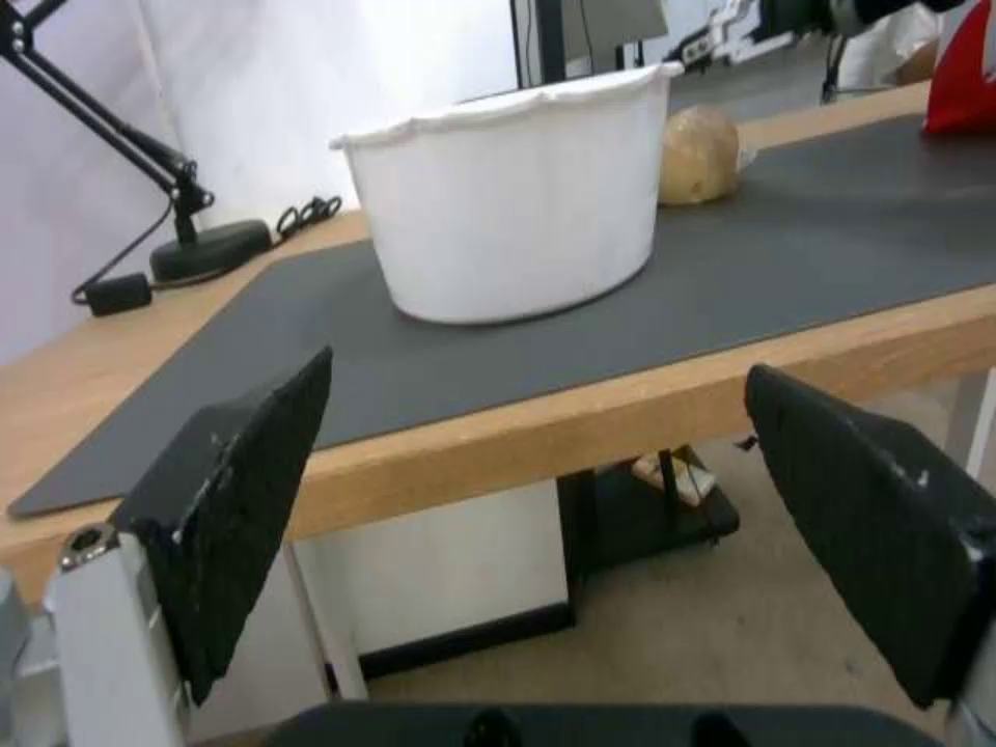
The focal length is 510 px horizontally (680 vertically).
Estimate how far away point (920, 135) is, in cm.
50.4
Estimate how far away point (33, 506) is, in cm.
23.7
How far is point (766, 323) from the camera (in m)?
0.256
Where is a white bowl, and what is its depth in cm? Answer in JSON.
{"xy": [509, 203], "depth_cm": 27.1}
